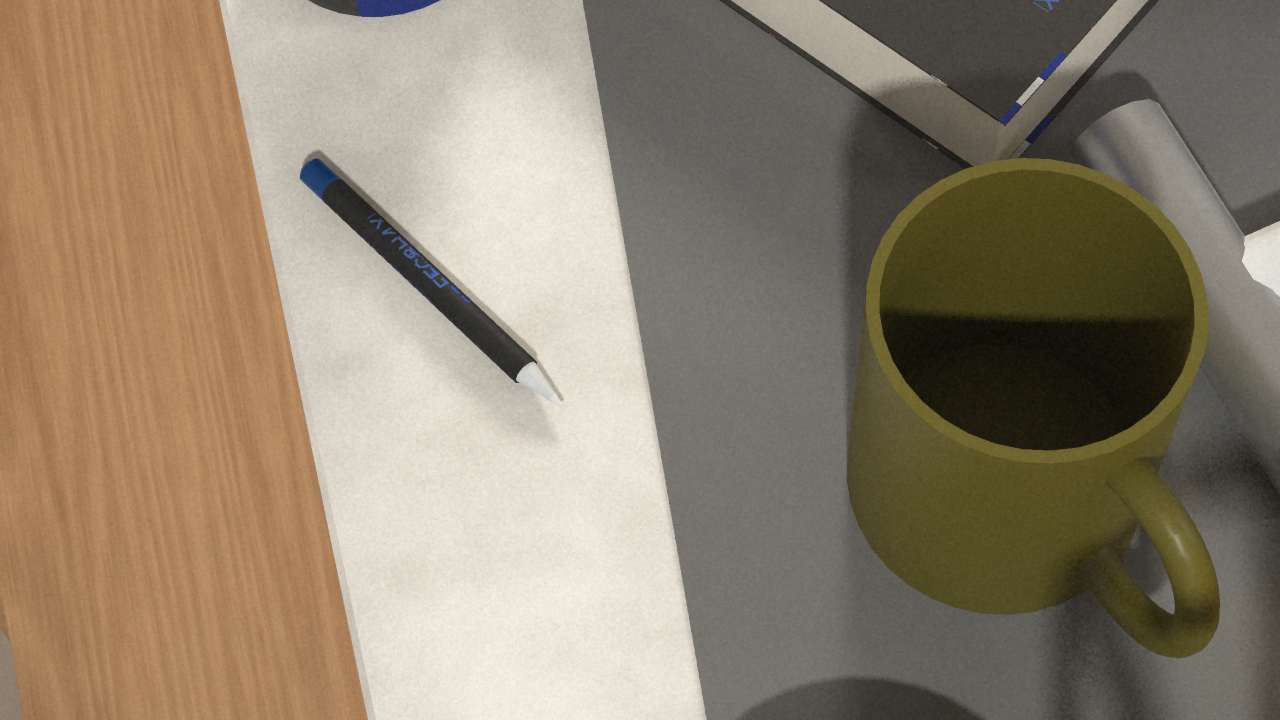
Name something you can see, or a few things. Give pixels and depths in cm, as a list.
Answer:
- pen (426,278): 68.6 cm

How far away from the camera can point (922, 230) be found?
60.1cm

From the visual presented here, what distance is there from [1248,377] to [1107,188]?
85mm

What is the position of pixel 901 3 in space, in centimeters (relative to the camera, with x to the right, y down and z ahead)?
(6.8, -9.3, 68.6)

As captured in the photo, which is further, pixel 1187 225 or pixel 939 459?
pixel 1187 225

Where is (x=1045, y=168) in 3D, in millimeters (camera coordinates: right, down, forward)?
(92, -43, 593)

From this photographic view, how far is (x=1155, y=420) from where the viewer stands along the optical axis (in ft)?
1.857

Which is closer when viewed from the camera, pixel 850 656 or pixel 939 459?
pixel 939 459

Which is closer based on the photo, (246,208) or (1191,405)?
(1191,405)

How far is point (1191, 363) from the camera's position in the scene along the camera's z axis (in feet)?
1.876

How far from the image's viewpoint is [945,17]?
68.4 centimetres

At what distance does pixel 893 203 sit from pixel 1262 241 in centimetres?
9.7

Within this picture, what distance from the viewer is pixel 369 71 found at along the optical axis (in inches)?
28.44

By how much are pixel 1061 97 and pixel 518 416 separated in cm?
17.1

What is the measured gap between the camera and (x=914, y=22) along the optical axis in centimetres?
68.3

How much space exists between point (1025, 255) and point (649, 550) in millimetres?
120

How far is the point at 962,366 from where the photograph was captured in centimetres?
67.3

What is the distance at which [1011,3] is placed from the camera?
0.685 metres
